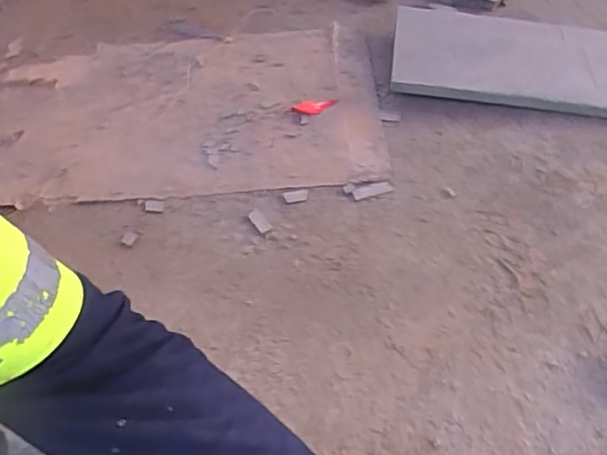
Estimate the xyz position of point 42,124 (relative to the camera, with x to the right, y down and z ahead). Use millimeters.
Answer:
(-389, -154, 859)

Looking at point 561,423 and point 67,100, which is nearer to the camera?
point 561,423

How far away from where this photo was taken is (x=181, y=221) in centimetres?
75.6

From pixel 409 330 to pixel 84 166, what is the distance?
0.517 meters

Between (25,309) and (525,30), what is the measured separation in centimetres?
88.3

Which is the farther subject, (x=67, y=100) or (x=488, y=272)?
(x=67, y=100)

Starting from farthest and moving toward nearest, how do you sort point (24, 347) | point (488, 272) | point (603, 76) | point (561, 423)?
point (603, 76), point (488, 272), point (561, 423), point (24, 347)

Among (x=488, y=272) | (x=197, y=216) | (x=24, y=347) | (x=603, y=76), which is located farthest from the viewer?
(x=603, y=76)

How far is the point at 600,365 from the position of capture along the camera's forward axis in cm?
60.8

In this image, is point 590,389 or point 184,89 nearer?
point 590,389

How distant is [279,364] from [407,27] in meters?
0.576

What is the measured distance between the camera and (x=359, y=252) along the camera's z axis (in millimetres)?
706

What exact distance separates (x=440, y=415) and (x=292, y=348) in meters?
0.185

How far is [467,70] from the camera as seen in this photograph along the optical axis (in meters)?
0.867

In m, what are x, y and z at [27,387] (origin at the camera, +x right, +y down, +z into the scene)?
(-0.127, 0.075, 0.260)

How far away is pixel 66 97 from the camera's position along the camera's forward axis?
2.959ft

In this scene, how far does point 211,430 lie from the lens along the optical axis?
0.279 meters

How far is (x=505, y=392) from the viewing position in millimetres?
594

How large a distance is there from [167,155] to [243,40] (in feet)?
0.881

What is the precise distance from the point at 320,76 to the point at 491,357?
53.1 cm

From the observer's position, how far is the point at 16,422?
0.277 meters

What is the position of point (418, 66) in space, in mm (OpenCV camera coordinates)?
(182, -253, 845)

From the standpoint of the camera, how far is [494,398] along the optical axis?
590 millimetres
